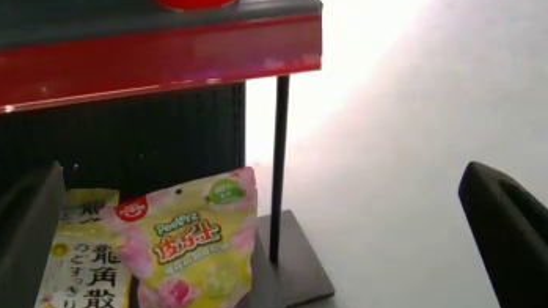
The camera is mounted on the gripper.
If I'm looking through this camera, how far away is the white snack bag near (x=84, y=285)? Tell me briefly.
Looks like 0.647 metres.

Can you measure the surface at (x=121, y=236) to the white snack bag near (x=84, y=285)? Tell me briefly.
Just about 0.157 metres.

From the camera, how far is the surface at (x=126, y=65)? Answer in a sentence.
The camera is 0.348 metres from the surface at (x=126, y=65).

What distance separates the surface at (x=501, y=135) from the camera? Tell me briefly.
Close to 1.895 metres.

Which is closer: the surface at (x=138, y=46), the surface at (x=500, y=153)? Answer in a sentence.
The surface at (x=138, y=46) is nearer.

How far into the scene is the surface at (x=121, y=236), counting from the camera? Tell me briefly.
Close to 0.544 metres.

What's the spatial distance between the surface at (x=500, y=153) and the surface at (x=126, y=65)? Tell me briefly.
About 1.714 metres apart.

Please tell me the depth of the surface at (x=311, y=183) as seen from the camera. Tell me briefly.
Close to 1.637 metres.

